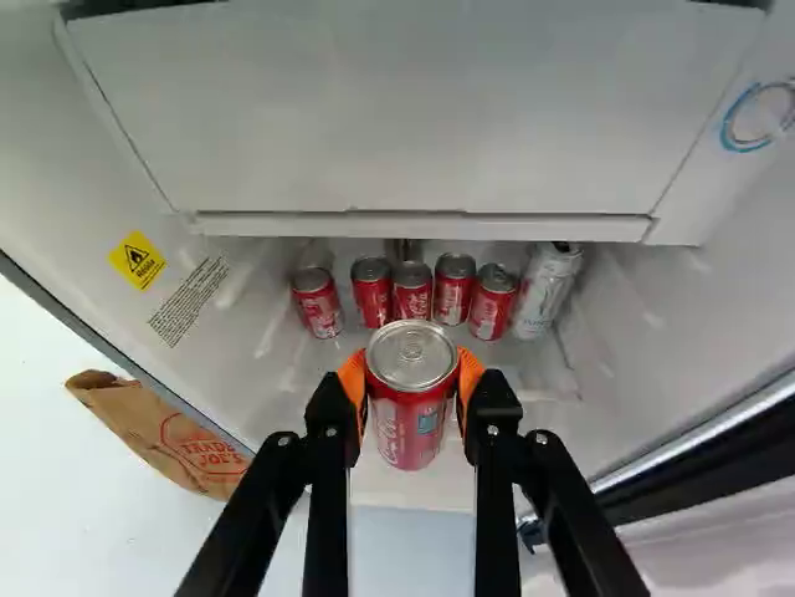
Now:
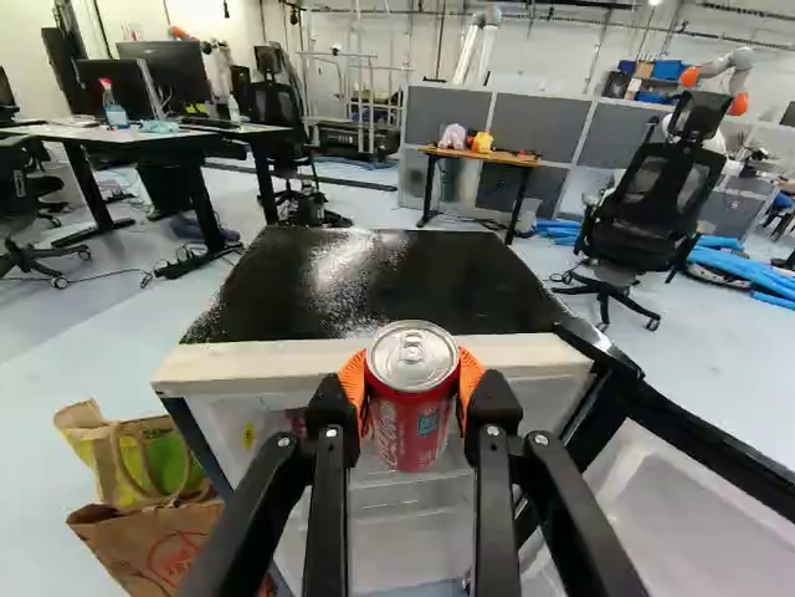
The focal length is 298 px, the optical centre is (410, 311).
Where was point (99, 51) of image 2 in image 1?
out of view
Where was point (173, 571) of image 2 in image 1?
[191, 450]
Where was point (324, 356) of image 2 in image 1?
out of view
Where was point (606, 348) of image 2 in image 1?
out of view
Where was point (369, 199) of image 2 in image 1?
hidden
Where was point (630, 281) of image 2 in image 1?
out of view
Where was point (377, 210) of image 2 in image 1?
hidden
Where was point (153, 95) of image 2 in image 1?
out of view
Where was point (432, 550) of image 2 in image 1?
hidden
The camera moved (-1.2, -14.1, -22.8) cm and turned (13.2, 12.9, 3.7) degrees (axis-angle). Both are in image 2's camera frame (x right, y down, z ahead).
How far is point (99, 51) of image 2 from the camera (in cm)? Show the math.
Same point in image 1: out of view, so can't triangulate
Depth by eye ≈ 456.4 cm
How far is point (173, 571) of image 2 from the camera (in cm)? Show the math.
Same point in image 1: (191, 450)
Lens distortion: too large to triangulate
Depth by eye ≈ 62.3 cm
